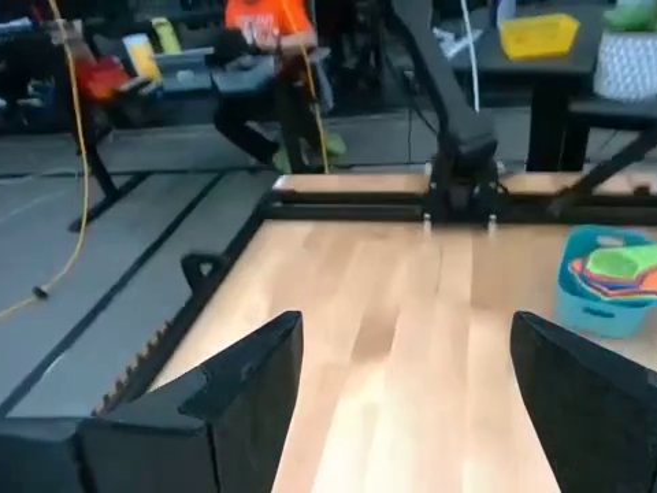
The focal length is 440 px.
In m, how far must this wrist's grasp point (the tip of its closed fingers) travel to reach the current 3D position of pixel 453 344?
0.471

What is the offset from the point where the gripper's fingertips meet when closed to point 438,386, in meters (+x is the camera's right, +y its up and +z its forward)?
(0.108, -0.142, 0.392)

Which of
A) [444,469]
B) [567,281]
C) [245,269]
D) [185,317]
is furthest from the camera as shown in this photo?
[245,269]

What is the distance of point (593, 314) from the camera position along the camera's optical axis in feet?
1.601

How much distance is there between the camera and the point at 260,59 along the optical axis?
2.183 meters

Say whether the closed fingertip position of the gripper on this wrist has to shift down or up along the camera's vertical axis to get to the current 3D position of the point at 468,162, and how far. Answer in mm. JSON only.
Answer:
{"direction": "up", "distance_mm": 149}

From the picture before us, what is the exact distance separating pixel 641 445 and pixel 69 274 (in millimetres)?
2865

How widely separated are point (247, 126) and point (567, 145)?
2.285 meters

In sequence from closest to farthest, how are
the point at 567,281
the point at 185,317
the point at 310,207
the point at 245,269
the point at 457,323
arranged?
1. the point at 567,281
2. the point at 457,323
3. the point at 185,317
4. the point at 245,269
5. the point at 310,207

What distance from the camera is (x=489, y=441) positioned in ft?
1.431

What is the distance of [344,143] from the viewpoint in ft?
10.965

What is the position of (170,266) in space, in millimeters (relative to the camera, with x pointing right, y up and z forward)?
(-835, -106, 2424)

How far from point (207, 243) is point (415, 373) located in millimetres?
2190

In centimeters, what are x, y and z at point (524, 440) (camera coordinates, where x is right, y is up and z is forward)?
(19.9, -19.7, 43.0)

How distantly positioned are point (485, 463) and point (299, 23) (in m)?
2.694

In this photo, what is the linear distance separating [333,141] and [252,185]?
672 mm

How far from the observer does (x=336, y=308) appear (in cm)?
63.7

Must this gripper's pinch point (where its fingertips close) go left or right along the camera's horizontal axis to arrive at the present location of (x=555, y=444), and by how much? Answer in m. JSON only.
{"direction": "right", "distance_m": 0.025}

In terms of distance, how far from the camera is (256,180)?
3.132 metres

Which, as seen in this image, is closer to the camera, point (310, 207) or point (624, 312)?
point (624, 312)

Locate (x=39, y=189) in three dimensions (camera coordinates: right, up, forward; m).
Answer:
(-2.240, 0.440, 3.607)

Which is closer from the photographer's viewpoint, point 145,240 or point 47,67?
point 47,67

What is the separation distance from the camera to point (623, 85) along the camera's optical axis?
2.875ft

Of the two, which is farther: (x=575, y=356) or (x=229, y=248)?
(x=229, y=248)

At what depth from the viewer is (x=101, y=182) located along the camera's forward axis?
10.217 ft

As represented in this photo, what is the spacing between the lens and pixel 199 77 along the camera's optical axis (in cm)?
209.2

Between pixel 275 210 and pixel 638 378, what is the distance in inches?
32.46
